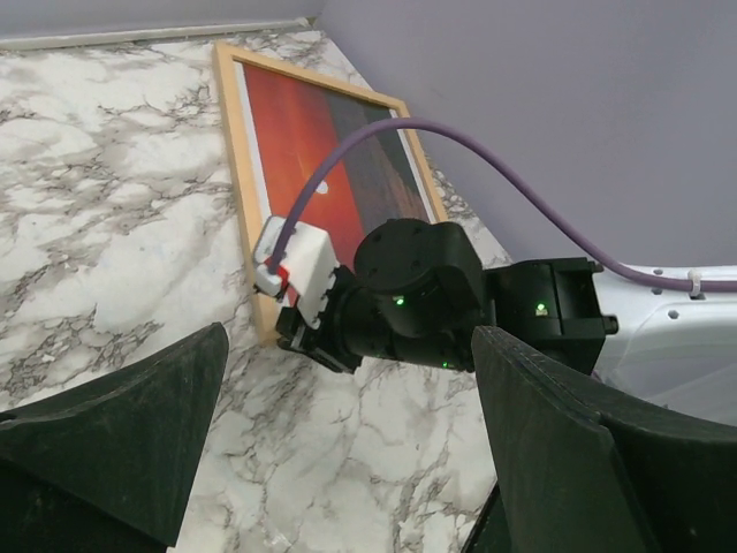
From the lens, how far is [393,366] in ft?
1.790

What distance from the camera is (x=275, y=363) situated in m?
0.466

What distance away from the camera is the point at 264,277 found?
29.7 cm

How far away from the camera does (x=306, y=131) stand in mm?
644

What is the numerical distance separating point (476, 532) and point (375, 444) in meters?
0.156

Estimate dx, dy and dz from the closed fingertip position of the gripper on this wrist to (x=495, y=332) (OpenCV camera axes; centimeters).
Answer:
(4.4, -0.4, -1.3)

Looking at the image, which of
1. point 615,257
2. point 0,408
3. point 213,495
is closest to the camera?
point 0,408

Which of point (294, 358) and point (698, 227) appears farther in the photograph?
point (698, 227)

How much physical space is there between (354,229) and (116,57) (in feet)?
1.160

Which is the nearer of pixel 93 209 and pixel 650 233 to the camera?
pixel 93 209

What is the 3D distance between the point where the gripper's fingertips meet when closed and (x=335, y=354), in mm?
230

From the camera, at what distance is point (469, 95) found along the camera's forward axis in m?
0.743

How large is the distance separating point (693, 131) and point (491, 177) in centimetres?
29.2

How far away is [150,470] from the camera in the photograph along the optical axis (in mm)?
96

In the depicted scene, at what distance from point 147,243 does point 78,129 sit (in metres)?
0.147

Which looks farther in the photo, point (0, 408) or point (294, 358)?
point (294, 358)

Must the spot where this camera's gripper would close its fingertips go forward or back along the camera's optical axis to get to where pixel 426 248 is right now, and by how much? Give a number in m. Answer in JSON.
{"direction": "forward", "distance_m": 0.123}

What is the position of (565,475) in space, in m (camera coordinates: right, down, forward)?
(0.036, 0.036, 0.083)

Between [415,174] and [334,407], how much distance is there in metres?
0.428

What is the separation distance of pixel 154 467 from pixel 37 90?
52.7 centimetres

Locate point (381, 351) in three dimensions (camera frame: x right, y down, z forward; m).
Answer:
(0.008, 0.054, 0.352)

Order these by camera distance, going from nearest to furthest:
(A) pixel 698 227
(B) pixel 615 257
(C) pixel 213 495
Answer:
1. (C) pixel 213 495
2. (A) pixel 698 227
3. (B) pixel 615 257

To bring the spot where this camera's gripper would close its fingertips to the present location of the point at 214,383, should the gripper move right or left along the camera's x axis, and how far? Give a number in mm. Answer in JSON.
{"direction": "left", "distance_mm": 42}

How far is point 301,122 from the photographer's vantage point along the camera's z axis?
648mm

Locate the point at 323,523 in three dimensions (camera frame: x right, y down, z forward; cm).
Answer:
(-4.5, 22.5, 41.7)

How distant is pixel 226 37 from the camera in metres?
0.664

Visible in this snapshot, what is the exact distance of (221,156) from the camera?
552mm
